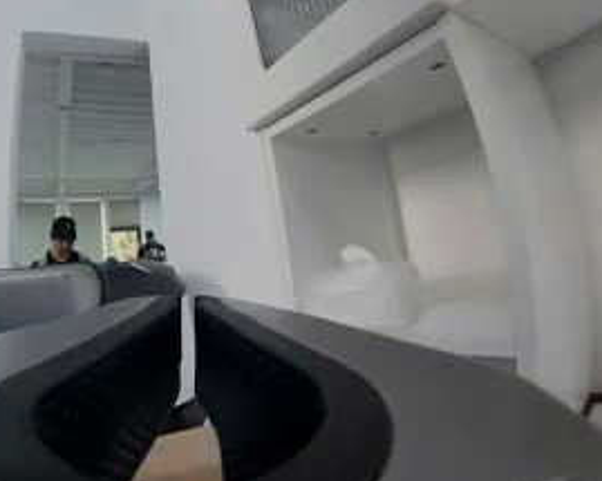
Could you estimate how far the point at 162,50 is from the camera?
About 4.8ft.
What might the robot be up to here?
Unclear, perhaps moving near a white alcove
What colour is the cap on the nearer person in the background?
The cap is black.
Report the depth value at the spot at 363,287.
About 1.2ft.
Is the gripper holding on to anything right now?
No, there doesn't seem to be anything between its fingers.
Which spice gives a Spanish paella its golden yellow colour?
Saffron
How far from the camera would you say the point at 157,104 is?
About 5.3ft.
So how far away from us is the point at 32,184 in this picture?
About 13.2ft.
